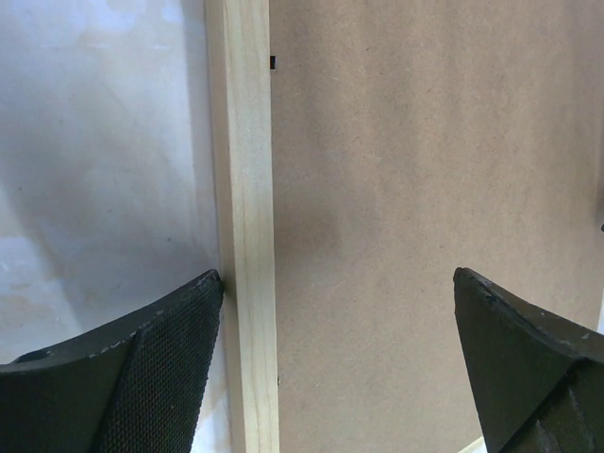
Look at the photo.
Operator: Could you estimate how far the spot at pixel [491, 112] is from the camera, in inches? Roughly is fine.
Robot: Roughly 8 in.
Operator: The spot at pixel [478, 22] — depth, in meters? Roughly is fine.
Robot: Maybe 0.19 m.
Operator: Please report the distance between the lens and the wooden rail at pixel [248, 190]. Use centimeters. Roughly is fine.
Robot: Close to 14 cm.
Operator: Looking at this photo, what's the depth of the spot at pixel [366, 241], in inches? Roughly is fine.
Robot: Looks like 7 in.
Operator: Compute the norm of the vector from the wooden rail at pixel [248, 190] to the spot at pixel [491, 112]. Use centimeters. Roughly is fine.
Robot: That's roughly 14 cm.
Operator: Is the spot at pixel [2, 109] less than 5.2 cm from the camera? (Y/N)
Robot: N.
